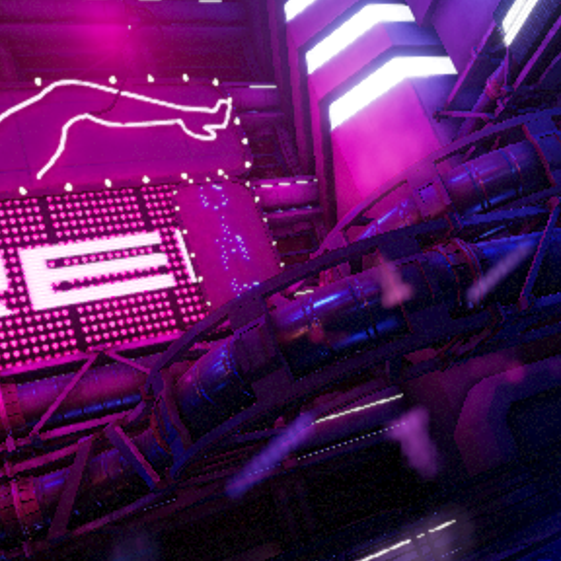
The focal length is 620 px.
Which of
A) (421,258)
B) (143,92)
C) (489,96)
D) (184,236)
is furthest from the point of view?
(143,92)

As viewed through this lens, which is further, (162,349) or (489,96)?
(162,349)

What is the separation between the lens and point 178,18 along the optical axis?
28.6 meters

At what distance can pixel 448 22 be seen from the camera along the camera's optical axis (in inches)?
843

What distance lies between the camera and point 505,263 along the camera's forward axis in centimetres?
1140

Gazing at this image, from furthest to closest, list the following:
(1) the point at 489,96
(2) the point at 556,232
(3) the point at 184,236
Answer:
(3) the point at 184,236
(1) the point at 489,96
(2) the point at 556,232

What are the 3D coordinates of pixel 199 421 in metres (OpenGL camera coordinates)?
(-1.51, -2.83, -12.56)

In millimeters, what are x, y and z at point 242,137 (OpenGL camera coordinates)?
(-1167, 5166, -24629)

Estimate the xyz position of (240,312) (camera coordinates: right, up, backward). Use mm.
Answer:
(-631, -630, -11499)

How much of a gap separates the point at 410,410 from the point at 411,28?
13.8 meters

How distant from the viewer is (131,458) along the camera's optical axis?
1471 cm

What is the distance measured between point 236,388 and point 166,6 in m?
21.4

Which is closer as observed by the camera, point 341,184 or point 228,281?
point 228,281

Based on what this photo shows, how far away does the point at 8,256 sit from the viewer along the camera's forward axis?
20687 millimetres

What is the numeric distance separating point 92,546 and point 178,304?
24.8 feet

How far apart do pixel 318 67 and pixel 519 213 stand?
14302 mm

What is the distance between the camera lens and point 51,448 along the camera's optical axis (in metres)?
17.8

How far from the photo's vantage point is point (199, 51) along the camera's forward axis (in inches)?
1147

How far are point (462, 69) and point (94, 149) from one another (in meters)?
12.6

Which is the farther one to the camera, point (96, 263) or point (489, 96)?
point (96, 263)

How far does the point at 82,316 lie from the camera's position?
66.1ft

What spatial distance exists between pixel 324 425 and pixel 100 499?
7.42 m

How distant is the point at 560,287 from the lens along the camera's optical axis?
39.6 feet
